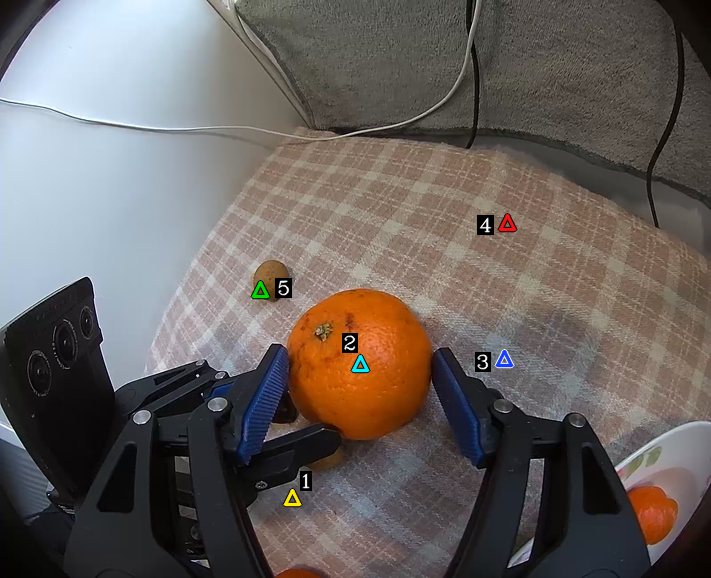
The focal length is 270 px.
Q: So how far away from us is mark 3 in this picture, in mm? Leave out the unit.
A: 123
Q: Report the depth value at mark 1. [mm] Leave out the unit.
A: 132
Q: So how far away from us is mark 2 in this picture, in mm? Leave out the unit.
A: 102
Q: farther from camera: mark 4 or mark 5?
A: mark 5
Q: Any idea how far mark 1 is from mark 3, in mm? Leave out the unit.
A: 154
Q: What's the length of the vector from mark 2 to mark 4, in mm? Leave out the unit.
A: 125
